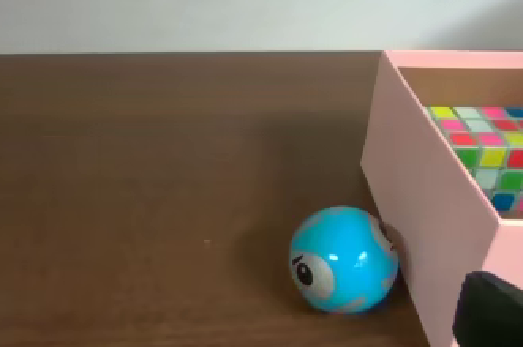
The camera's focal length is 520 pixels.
Input: Pushing the blue ball away from the multicoloured puzzle cube at (509,152): left or right, camera view?
Output: left
Input: Bucketing x into two bins where bin 0 is the right half, which does the multicoloured puzzle cube at (509,152) fall in, column 0 or column 1?
Output: column 0
Input: Swinging the camera left or right: which one points it more away from the blue ball?
Output: left
Input: If someone viewed this photo upside down, would the multicoloured puzzle cube at (509,152) look higher than the blue ball to them?
Output: no
Input: With y growing downward, would a filter keeping objects whose y is greater than the y of the multicoloured puzzle cube at (509,152) keep the blue ball?
Output: yes
